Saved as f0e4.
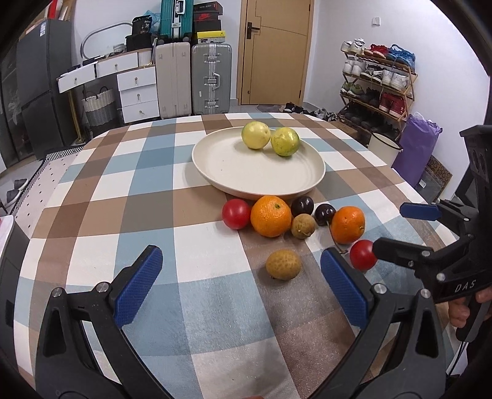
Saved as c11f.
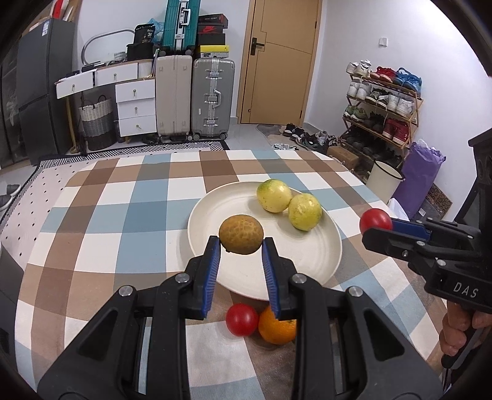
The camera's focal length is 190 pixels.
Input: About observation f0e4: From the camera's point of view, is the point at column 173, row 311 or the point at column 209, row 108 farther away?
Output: the point at column 209, row 108
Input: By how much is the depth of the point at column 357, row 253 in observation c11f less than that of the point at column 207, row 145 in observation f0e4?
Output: 0.08 m
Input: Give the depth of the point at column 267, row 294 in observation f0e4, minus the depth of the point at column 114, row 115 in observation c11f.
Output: -1.41 m
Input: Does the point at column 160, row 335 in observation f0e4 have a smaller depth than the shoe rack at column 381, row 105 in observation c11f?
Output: yep
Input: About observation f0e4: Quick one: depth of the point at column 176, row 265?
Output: 0.19 m
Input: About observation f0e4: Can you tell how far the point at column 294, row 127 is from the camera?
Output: 0.54 m
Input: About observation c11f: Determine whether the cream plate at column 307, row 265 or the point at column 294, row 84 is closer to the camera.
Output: the cream plate at column 307, row 265
